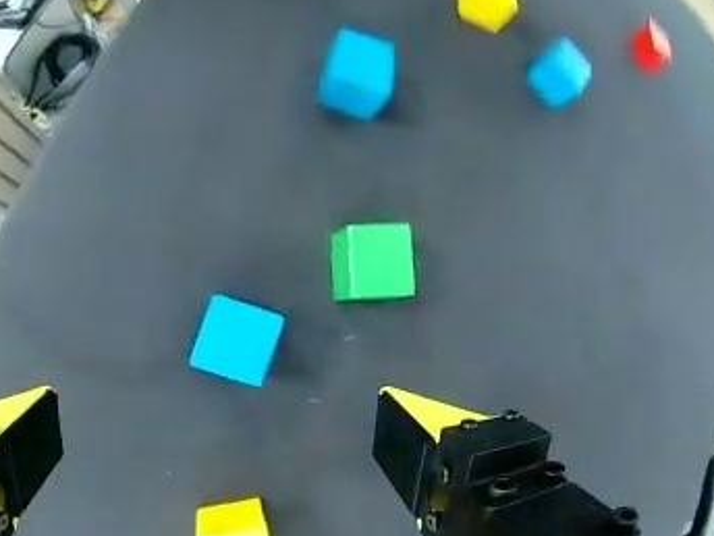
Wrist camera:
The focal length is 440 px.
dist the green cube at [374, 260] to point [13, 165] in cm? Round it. 63
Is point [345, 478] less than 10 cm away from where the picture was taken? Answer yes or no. No
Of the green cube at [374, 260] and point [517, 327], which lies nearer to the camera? green cube at [374, 260]
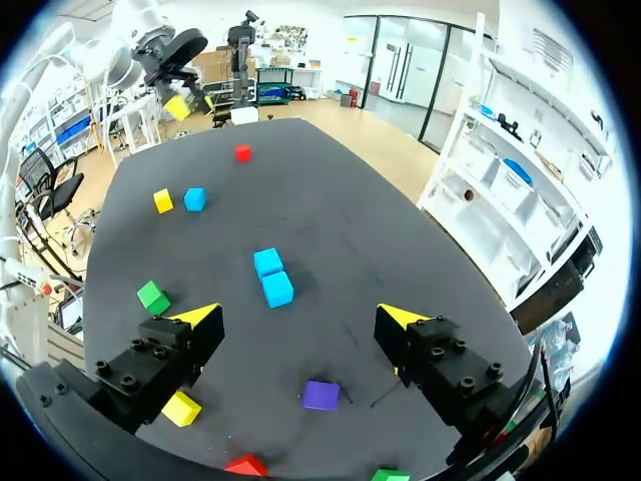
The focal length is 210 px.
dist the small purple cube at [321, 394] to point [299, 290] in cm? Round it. 14
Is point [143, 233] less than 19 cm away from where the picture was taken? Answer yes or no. No
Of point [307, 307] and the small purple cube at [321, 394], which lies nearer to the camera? small purple cube at [321, 394]
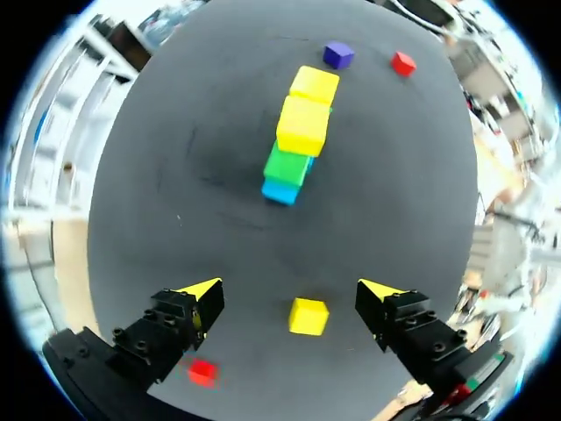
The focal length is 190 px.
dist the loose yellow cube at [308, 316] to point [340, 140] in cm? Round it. 19
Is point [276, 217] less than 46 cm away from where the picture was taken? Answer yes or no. Yes
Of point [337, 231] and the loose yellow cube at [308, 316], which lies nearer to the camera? loose yellow cube at [308, 316]
